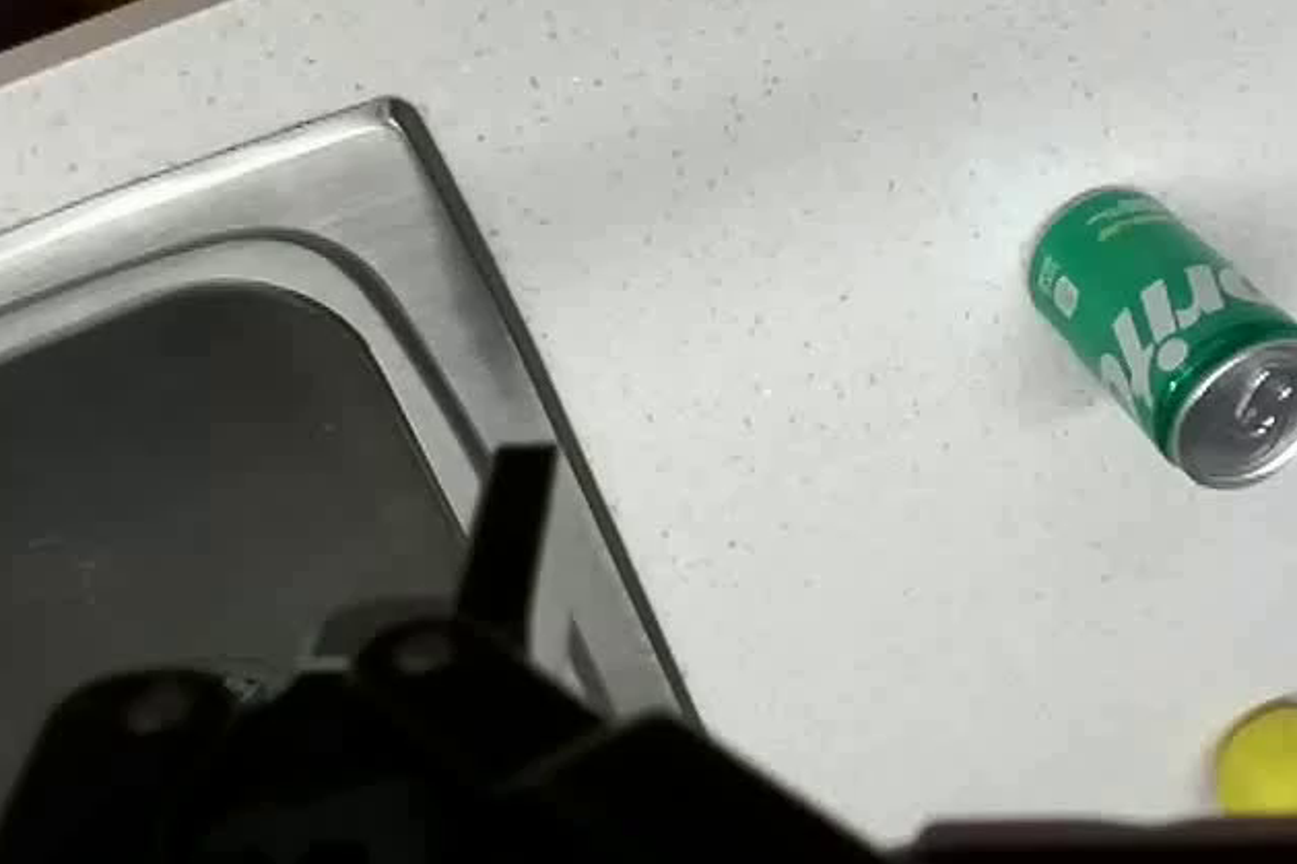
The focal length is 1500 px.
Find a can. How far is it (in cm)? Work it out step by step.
Pixel: (1217, 374)
Endpoints: (1114, 396), (1238, 272)
Size in the image = √((1238 − 1114)² + (396 − 272)²) = 175 px
Actual size ≈ 5.3 cm
Depth = focal length × actual size ÷ size in the image = 1500 × 5.3 ÷ 175 = 45.4 cm
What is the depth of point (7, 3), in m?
1.11
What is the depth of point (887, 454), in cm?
56.2
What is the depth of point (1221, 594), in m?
0.64
